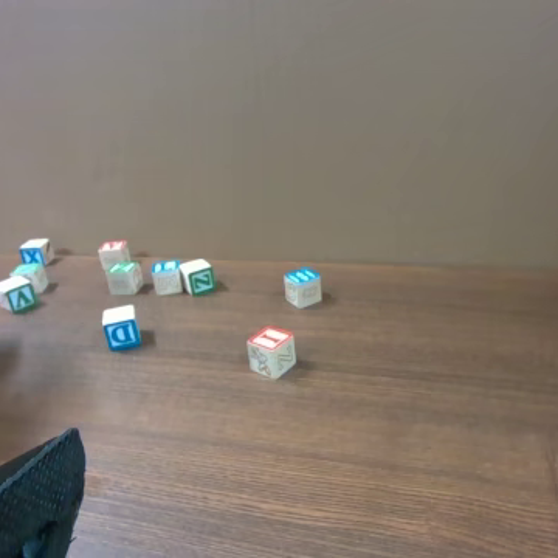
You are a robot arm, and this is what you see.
1. how far left or right do the fingers have to go to be in line with the pale cube @ <272, 343>
(Unit: mm) Roughly is fine.
49 left
2. How far does the blue-faced cube @ <120, 323> sit to either side of the jaws, in mm? Roughly is fine.
200 left
3. Find the distance between the blue-faced cube @ <120, 323> and the camera. (Unit: mm) Roughly is fine.
478
4. How far ahead of the fingertips is the pale cube @ <272, 343>, measured along the gripper's pointing direction, in mm? Roughly is fine.
293
